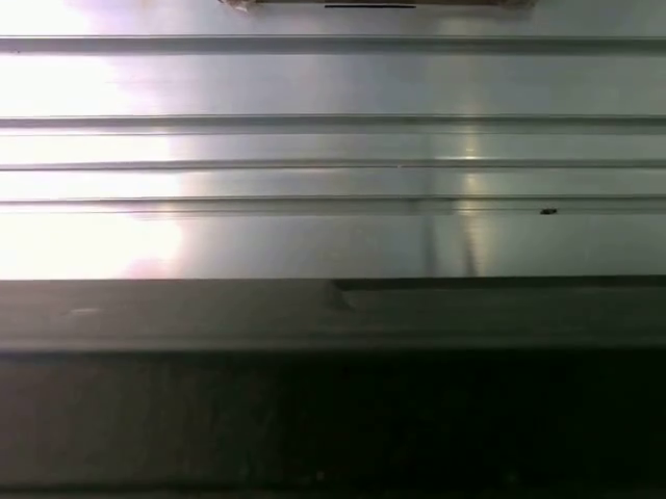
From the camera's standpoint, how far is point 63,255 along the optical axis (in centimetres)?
20.8

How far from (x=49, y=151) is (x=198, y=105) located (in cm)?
7.8

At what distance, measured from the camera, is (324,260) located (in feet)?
0.704

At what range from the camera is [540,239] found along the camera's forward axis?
215 mm

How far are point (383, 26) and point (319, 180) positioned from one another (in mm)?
81

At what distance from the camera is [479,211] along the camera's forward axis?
0.214 metres

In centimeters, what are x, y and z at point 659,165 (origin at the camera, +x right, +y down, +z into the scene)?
(17.2, -4.6, 21.4)

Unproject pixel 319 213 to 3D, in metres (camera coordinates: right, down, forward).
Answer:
(-0.006, -0.021, 0.213)

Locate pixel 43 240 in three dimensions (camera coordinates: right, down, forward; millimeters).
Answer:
(-146, -7, 207)

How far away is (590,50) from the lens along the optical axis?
8.14 inches

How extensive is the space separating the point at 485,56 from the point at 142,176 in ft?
0.599

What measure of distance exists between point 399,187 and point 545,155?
0.078m

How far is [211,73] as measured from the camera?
20.2 centimetres

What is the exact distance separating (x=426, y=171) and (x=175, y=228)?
0.131 meters

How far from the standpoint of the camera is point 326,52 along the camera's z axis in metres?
0.203

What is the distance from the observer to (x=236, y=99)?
0.203m

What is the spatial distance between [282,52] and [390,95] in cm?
5.7

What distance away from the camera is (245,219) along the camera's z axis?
0.694 ft
